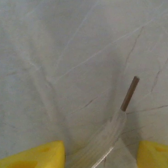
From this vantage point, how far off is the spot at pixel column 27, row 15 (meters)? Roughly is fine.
0.10 m
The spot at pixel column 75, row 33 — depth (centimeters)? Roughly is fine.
9 cm
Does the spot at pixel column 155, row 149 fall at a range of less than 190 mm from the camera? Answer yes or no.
yes
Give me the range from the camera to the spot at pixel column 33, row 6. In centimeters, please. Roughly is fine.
10 cm
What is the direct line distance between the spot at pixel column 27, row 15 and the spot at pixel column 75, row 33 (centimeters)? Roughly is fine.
3 cm
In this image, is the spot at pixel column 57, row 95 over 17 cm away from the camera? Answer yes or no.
no
